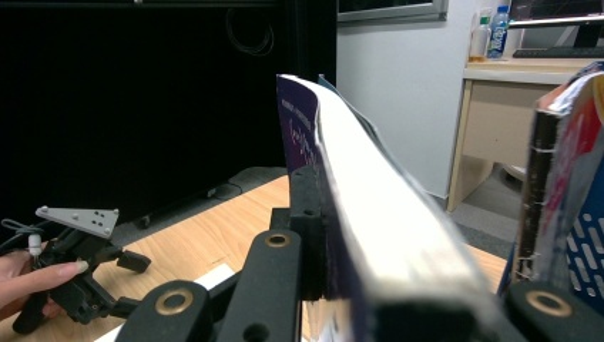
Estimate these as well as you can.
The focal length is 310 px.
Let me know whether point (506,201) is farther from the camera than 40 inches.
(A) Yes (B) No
(A)
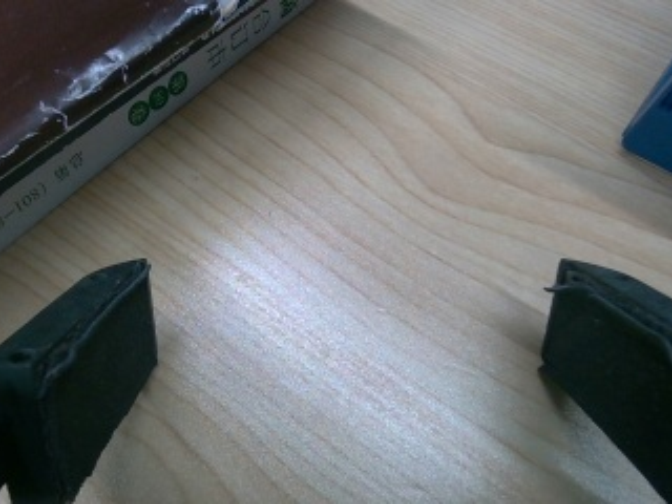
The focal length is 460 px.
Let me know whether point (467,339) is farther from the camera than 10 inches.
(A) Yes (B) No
(B)
